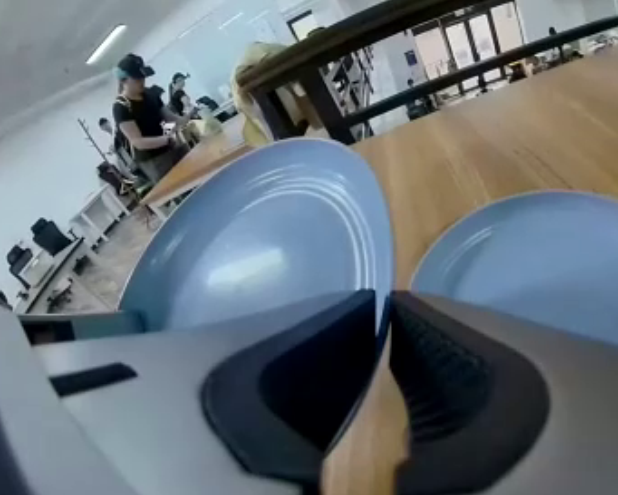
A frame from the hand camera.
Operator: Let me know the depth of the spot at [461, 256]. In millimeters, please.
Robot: Approximately 253 millimeters
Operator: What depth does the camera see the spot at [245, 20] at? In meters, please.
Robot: Approximately 3.798 meters
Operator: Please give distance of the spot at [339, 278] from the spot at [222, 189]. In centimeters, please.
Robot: Approximately 13.8 centimeters
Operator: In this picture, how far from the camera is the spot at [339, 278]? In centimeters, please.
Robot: Approximately 16.2 centimeters
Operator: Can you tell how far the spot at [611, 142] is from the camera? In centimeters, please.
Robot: Approximately 19.8 centimeters
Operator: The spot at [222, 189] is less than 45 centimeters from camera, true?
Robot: Yes
